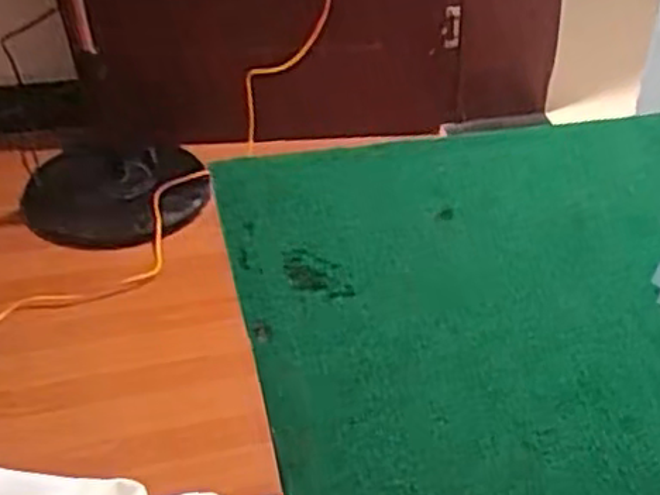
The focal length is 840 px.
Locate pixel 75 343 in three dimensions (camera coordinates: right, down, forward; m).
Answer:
(-0.432, 0.173, 1.578)

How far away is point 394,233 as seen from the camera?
0.597 m

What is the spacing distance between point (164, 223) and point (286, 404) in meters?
1.305

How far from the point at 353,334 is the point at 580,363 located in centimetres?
14.2

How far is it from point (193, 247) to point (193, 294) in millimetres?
147

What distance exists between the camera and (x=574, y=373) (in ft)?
1.606

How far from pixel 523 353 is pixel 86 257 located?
4.393ft

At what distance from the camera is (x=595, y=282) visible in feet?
1.783

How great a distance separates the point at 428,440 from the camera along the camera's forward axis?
0.457 meters

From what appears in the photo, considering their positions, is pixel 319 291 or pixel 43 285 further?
pixel 43 285

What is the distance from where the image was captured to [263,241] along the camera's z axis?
0.594 meters

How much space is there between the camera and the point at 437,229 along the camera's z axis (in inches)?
23.59

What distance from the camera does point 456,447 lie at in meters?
0.452

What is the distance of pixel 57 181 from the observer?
6.161ft

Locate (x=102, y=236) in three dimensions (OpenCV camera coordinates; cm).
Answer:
(-42.7, -1.5, 176.0)

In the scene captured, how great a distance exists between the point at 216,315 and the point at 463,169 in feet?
3.213

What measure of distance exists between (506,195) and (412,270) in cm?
10.4

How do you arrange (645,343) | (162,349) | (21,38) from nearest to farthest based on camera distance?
1. (645,343)
2. (162,349)
3. (21,38)

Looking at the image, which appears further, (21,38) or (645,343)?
(21,38)

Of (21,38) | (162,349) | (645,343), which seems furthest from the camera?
(21,38)

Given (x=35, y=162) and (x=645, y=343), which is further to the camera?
(x=35, y=162)

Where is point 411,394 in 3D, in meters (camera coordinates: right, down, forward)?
(0.047, 0.085, 0.485)

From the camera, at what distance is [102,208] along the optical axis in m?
1.826
